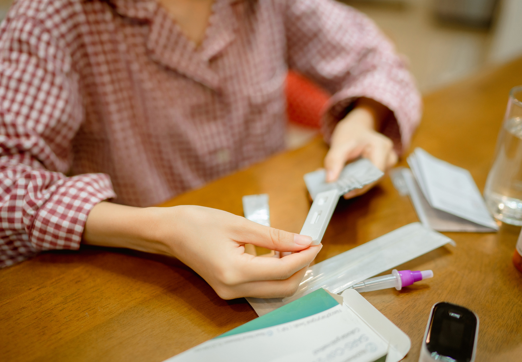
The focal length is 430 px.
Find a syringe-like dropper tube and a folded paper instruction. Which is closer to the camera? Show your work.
Syringe-like dropper tube: at (393, 280), depth ≈ 34.6 cm
Folded paper instruction: at (444, 194), depth ≈ 43.6 cm
Comparison: 34.6 < 43.6
Answer: syringe-like dropper tube
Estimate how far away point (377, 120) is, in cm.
54.5
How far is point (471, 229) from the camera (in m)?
0.411
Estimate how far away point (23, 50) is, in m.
0.430
